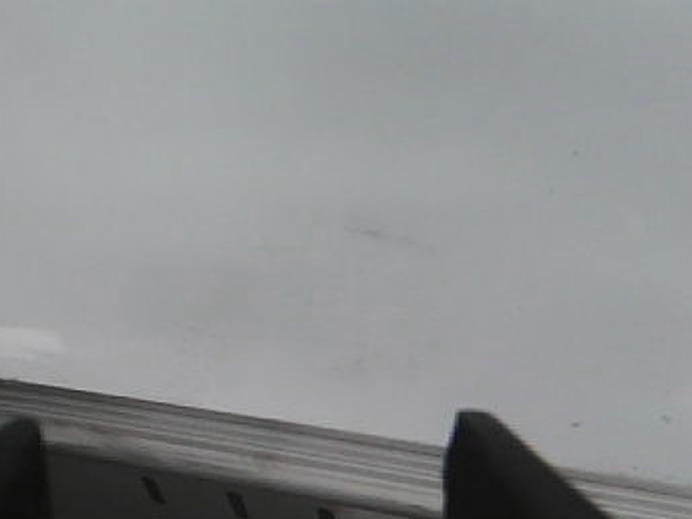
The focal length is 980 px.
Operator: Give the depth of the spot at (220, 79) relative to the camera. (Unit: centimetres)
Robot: 29.4 centimetres.
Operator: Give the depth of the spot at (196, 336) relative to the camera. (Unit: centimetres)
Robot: 30.1 centimetres.
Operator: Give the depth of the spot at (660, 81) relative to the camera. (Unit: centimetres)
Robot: 26.9 centimetres.
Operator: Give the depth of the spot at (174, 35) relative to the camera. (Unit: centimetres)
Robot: 29.6 centimetres.
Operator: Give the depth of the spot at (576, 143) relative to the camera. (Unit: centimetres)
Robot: 27.4 centimetres.
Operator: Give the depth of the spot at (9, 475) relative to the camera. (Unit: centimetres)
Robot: 9.5 centimetres.
